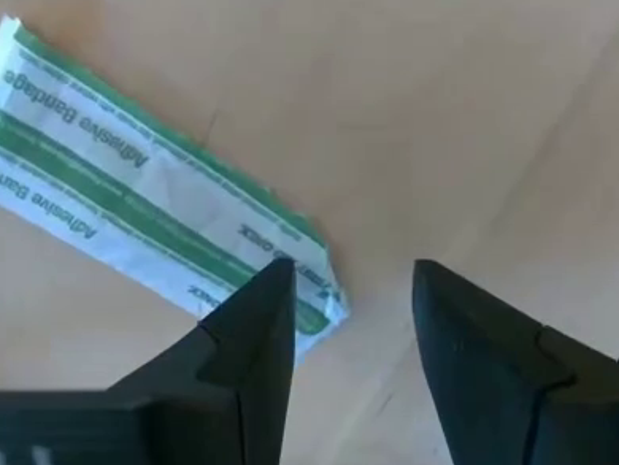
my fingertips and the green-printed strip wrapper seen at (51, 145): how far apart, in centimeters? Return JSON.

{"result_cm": 7.1}

